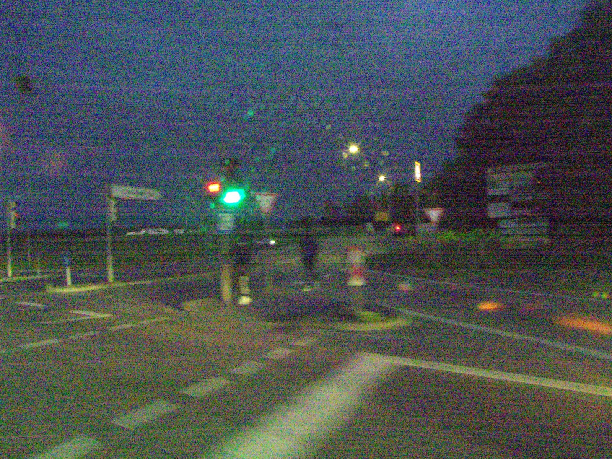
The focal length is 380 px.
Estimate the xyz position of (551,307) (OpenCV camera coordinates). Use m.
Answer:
(5.40, 1.65, 8.17)

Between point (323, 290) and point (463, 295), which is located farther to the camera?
point (323, 290)

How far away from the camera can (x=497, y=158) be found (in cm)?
2290

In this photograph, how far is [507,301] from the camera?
29.6 ft

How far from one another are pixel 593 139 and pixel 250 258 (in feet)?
62.6

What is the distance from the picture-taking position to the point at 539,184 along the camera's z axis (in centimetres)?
2362

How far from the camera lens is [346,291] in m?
11.5

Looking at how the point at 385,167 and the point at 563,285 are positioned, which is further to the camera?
the point at 385,167

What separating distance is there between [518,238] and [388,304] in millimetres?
17261

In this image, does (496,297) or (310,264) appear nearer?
(496,297)

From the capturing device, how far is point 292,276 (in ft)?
53.7

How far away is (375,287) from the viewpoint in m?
12.3

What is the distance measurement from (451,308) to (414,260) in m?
12.1

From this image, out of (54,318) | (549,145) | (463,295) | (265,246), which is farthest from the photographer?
(265,246)

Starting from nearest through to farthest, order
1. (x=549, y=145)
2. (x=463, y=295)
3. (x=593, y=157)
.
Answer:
1. (x=463, y=295)
2. (x=593, y=157)
3. (x=549, y=145)

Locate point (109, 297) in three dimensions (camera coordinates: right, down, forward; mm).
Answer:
(-6005, 1998, 11516)

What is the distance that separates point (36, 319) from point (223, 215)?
14.7 feet

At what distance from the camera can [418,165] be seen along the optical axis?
164 ft

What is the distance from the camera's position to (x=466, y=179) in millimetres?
23972

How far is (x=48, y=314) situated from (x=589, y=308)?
12134 mm

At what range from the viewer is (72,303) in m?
10.2

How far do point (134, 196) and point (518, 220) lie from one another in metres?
21.0

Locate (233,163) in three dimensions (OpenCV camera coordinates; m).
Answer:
(-1.80, -1.57, 9.40)
